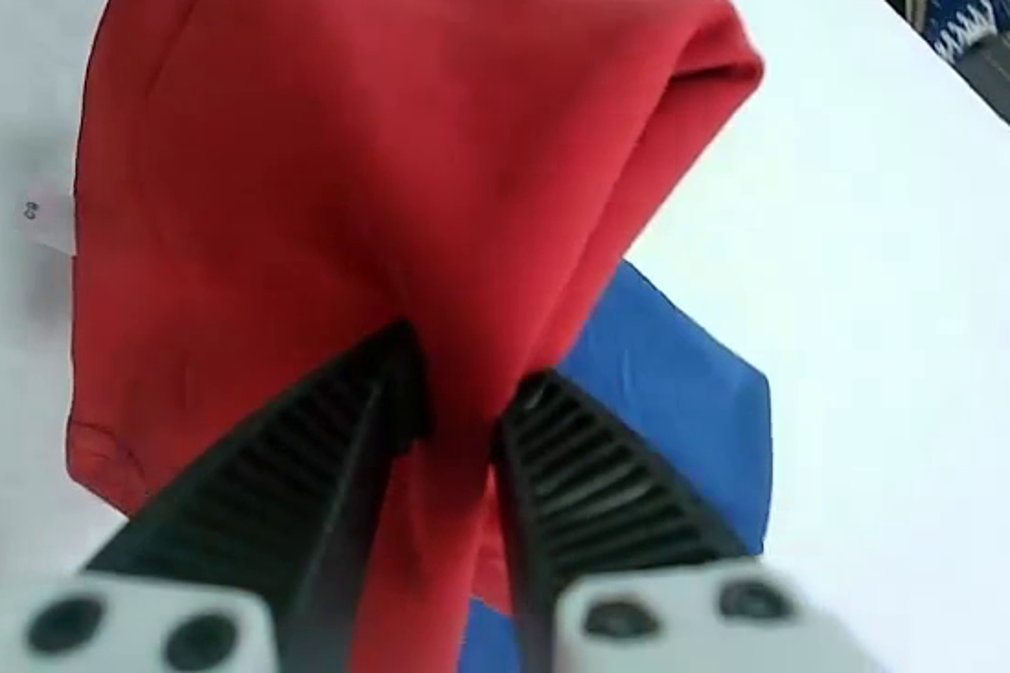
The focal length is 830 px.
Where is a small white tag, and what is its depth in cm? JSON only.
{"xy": [46, 221], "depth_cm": 28.2}
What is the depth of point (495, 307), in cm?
11.6
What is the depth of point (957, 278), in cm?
47.5
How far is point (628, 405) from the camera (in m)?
0.34
